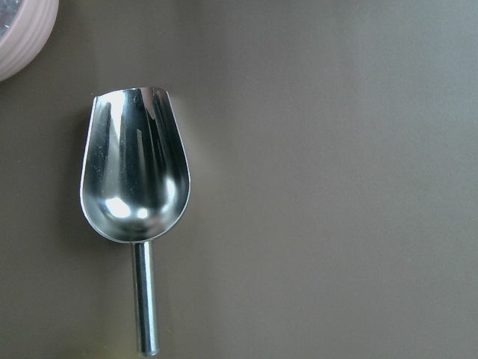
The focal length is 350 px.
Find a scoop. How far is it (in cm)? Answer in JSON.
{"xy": [134, 165], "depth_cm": 31.7}
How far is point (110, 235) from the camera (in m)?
0.30
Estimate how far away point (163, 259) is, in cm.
33.8
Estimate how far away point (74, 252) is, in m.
0.34
